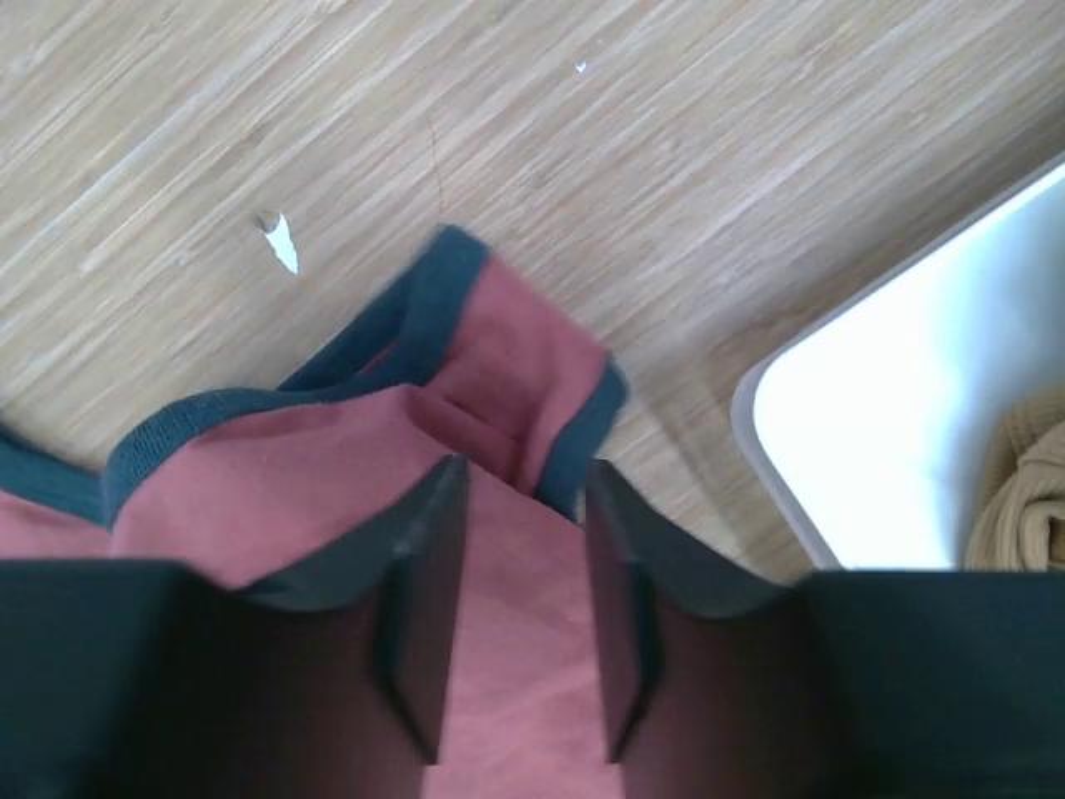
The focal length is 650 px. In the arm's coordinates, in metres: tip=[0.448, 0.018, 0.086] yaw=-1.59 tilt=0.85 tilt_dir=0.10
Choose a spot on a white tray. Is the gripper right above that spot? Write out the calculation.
White tray: pixel (862, 423)
Where the gripper would land: (550, 450)
Gap right in the image ≈ 0.086 m
Gap up in the image ≈ 0.012 m
Image right, in the arm's axes = (cos(yaw), sin(yaw)) = (cos(-1.59), sin(-1.59)) = (-0.019, -1.000)
Image up, in the arm's axes = (-sin(yaw), cos(yaw)) = (1.000, -0.019)
Move = gap right × image right + gap up × image up = 0.086 × (-0.019, -1.000) + 0.012 × (1.000, -0.019) = (0.010, -0.086) m
Target = tip + move = (0.448, 0.018) + (0.010, -0.086) = (0.458, -0.068) m
Distance to move = √(0.010² + (-0.086)²) = 0.087 m
Lined up (within 0.02 m)? 0.087 ≥ 0.02, so no
